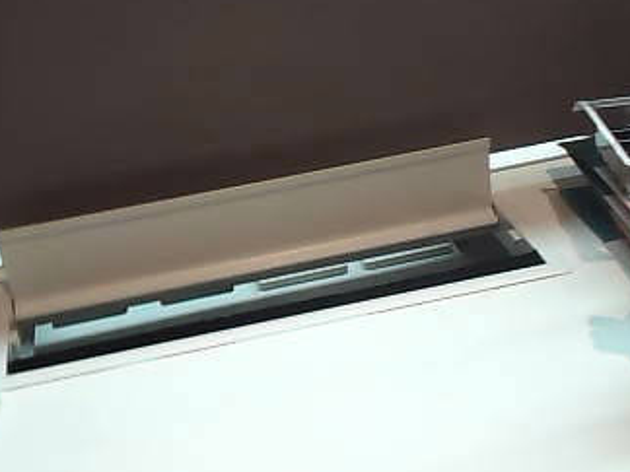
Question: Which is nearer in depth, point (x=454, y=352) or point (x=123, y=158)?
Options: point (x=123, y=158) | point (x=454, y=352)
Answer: point (x=454, y=352)

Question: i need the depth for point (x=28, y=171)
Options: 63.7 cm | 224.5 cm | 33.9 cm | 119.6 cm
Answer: 63.7 cm

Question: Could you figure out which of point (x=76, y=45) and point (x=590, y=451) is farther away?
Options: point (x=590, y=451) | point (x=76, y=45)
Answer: point (x=76, y=45)

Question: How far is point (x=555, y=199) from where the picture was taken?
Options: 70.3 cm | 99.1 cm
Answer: 70.3 cm

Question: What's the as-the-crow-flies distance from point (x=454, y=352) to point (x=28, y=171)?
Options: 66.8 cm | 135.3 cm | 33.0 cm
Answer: 33.0 cm

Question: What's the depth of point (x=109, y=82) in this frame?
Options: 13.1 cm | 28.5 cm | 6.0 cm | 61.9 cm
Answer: 61.9 cm

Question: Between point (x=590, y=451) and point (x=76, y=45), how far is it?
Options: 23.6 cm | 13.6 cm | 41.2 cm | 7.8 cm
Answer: 41.2 cm

